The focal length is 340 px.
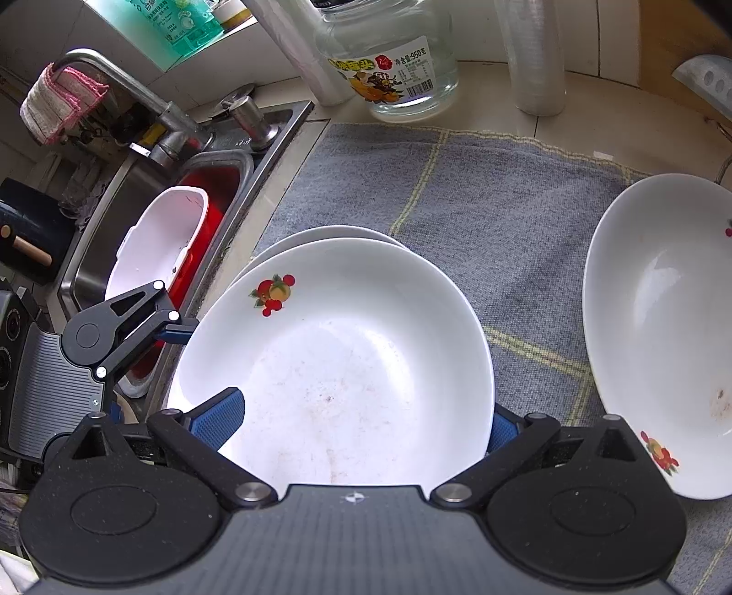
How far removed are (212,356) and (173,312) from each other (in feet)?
0.166

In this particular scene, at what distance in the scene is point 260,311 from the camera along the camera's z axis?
0.184 meters

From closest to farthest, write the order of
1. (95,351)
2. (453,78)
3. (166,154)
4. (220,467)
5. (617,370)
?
(220,467) < (617,370) < (95,351) < (453,78) < (166,154)

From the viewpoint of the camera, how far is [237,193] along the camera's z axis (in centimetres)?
34.0

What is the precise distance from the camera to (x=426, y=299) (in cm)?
13.8

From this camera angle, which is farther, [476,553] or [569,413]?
[569,413]

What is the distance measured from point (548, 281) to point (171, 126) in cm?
49.7

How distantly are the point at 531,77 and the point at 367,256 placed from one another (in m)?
0.201

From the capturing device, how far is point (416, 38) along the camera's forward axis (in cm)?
18.3

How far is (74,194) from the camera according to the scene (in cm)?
66.7

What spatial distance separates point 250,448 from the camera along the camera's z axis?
0.550 feet

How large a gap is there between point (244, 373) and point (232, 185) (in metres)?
0.270

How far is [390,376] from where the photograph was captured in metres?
0.154

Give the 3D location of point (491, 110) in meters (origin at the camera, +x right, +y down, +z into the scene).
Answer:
(0.115, -0.171, 0.233)

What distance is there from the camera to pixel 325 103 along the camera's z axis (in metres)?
0.323

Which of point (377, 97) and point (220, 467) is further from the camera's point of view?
point (377, 97)

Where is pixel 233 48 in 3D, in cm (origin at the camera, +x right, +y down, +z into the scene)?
(-17.4, -38.2, 35.6)

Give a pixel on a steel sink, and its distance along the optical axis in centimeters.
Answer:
(96,256), 63.3 centimeters
